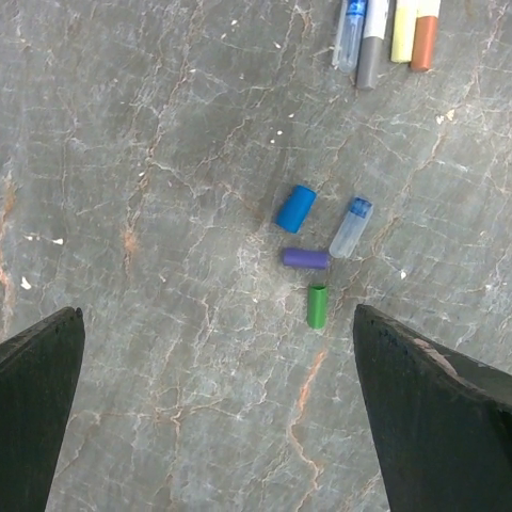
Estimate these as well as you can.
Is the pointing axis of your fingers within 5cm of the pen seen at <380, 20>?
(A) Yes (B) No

(B)

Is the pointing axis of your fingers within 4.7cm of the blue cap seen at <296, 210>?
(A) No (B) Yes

(A)

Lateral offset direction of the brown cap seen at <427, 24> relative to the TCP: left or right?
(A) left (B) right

(B)

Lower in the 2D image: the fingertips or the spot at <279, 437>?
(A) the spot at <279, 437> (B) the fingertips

(A)

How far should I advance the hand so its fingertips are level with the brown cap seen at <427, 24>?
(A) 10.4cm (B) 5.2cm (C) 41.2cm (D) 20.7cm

(D)

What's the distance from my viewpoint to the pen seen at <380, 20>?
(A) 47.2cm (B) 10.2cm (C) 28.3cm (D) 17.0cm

(C)

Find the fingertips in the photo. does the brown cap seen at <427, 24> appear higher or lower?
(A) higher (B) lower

(A)

